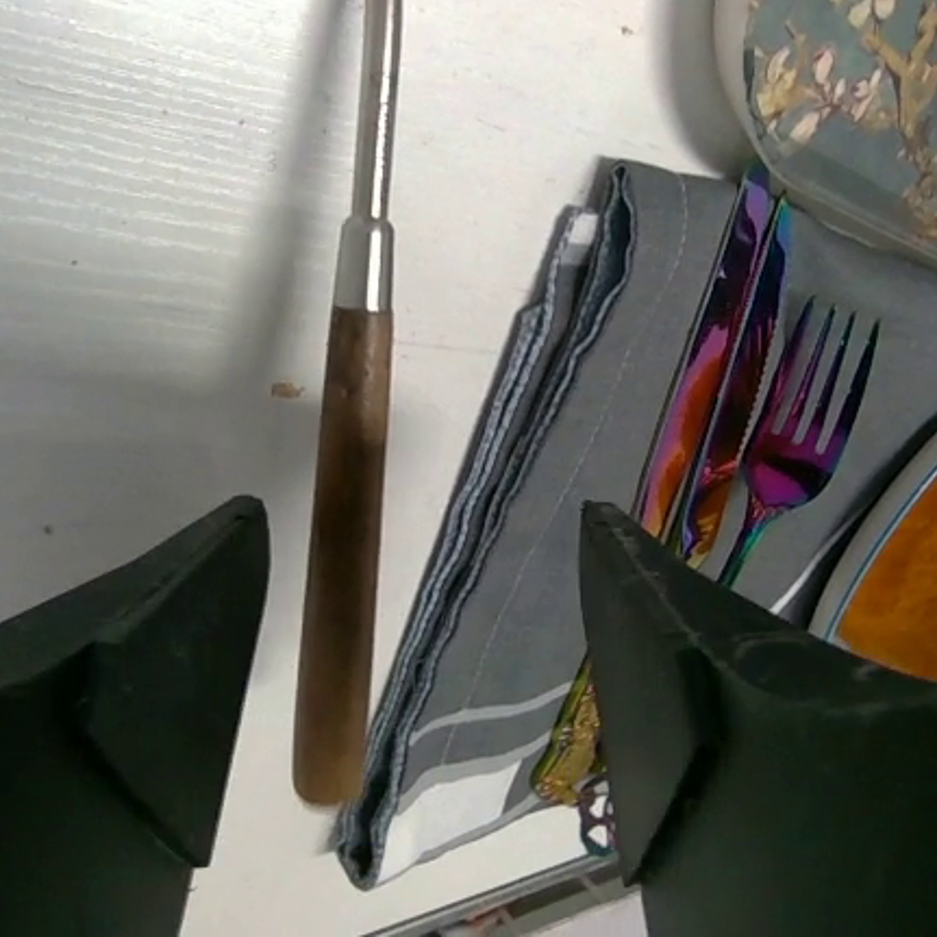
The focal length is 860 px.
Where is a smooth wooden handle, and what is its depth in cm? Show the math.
Location: (344, 551)
Endpoints: (325, 803), (360, 312)
Size in the image = sqrt((360 - 325)**2 + (803 - 312)**2) = 492 px
True size ~ 9.4 cm
Depth = focal length * true size / size in the image = 860 * 9.4 / 492 = 16.4 cm
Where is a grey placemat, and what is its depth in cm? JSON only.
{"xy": [490, 653], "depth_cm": 23.9}
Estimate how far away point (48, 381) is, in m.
0.146
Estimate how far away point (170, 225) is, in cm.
14.4
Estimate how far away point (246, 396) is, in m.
0.168
